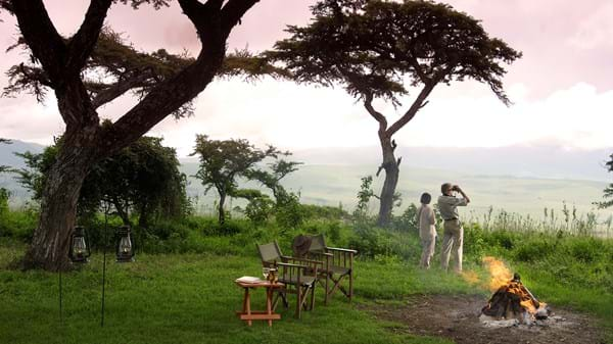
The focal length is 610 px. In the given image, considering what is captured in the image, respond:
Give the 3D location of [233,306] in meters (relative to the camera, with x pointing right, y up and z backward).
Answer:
(-0.97, -1.79, -8.16)

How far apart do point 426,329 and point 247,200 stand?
10.2 meters

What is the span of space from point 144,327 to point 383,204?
1119 cm

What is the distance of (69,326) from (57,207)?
3.66 meters

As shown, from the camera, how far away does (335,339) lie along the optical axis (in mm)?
6766

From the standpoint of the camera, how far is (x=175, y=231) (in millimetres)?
14148

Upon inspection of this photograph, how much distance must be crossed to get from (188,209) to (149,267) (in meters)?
4.70

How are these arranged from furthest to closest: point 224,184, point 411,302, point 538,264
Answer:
point 224,184 > point 538,264 > point 411,302

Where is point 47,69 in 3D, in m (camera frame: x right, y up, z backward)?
(-4.29, 1.69, -10.15)

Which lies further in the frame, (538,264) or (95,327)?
(538,264)

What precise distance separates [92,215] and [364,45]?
9466 mm

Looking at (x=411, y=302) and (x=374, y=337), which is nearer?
(x=374, y=337)

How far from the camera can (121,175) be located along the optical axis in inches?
517

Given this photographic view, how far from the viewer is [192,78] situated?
10.3 metres

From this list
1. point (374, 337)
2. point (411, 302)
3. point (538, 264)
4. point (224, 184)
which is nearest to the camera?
point (374, 337)

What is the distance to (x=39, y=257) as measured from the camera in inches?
398

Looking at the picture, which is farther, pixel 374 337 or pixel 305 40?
pixel 305 40

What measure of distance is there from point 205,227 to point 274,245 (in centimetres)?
742

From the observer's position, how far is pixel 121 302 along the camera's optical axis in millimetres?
8203

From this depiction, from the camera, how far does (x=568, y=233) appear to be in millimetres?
15461

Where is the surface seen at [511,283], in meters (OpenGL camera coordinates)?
(2.71, -1.47, -8.11)

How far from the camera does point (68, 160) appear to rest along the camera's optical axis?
1023 centimetres

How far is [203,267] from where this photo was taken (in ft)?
36.4
